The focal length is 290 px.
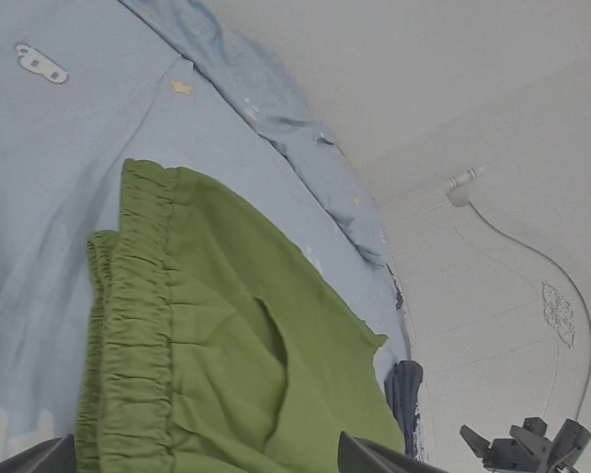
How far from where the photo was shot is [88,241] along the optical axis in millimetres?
125

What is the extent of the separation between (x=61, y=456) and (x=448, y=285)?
1.223 m

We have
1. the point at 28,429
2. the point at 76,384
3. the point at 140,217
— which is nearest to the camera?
the point at 28,429

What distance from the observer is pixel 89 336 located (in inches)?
3.99

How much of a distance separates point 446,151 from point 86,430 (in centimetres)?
179.7

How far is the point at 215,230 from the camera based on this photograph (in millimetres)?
185

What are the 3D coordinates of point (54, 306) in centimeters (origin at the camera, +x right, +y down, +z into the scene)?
(-10.8, 2.8, 9.7)

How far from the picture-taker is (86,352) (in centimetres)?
9.7

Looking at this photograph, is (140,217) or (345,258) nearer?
(140,217)

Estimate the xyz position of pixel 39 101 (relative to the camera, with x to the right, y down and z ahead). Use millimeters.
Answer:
(-160, -104, 139)

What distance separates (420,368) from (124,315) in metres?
0.774

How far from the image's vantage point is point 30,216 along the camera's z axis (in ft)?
0.344

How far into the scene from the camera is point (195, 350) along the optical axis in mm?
117

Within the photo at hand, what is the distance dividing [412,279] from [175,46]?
111.3 cm

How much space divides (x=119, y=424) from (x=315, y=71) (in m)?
1.646

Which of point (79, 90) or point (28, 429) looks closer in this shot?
point (28, 429)

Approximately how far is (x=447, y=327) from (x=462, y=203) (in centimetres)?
55.4

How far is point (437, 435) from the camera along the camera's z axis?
2.537ft

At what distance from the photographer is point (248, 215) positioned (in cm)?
20.6

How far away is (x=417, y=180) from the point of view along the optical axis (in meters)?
1.526

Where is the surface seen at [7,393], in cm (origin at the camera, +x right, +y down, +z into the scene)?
(-10.6, 5.6, 6.0)

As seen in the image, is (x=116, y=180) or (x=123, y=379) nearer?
(x=123, y=379)

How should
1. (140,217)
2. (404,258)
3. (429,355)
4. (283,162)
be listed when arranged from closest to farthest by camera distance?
1. (140,217)
2. (283,162)
3. (429,355)
4. (404,258)
